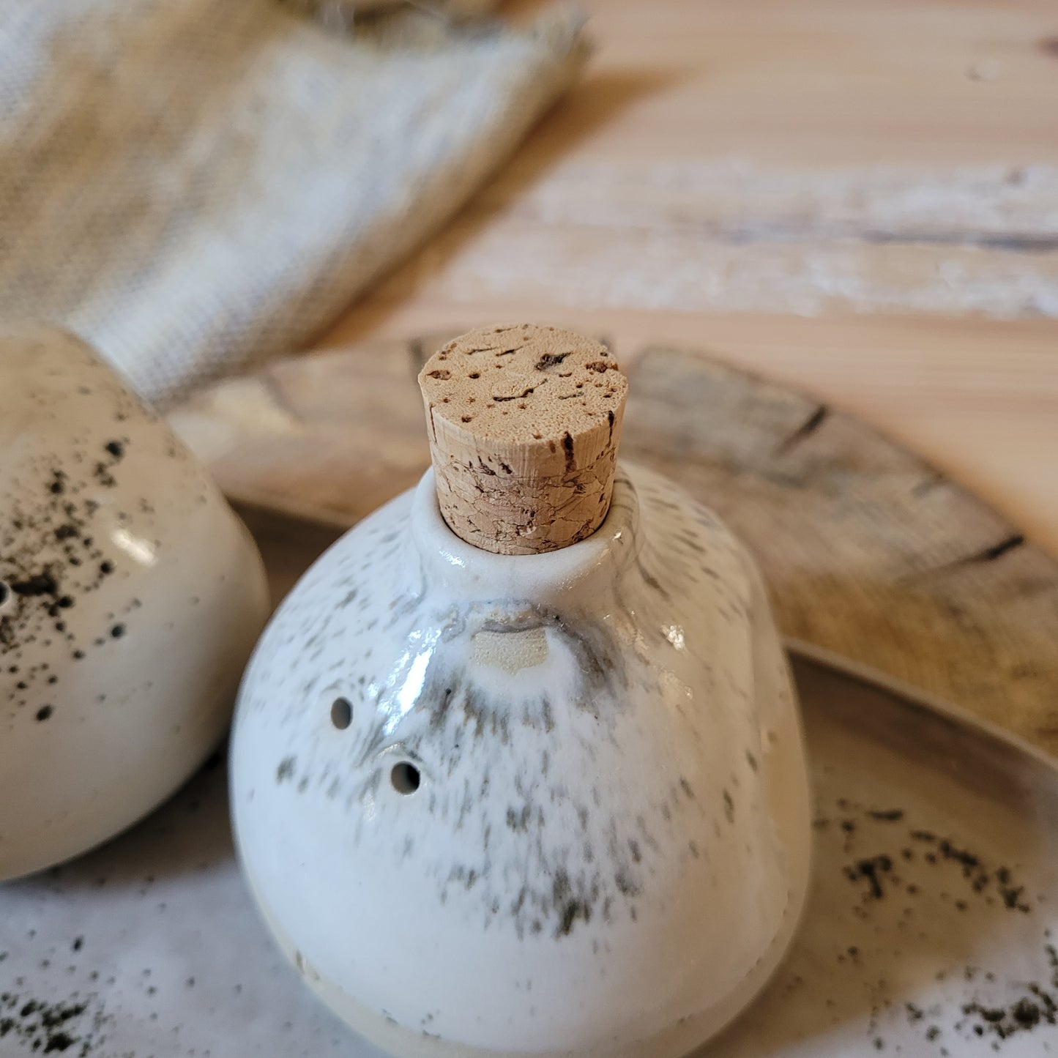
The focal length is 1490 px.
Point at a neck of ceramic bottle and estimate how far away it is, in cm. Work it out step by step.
Position in the image: (527, 570)
Opposite edges: (419, 556), (637, 553)
Size in the image = √((637 - 419)² + (556 - 553)²) = 218 px
True size ≈ 2.4 cm
Depth = focal length · true size / size in the image = 1490 · 2.4 / 218 = 16.4 cm
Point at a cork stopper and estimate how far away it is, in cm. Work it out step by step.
Position in the image: (523, 436)
Opposite edges: (520, 323), (525, 553)
Size in the image = √((525 - 520)² + (553 - 323)²) = 230 px
True size ≈ 2.4 cm
Depth = focal length · true size / size in the image = 1490 · 2.4 / 230 = 15.5 cm
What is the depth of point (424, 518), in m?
0.17
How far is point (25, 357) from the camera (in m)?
0.20
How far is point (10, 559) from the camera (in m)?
0.18
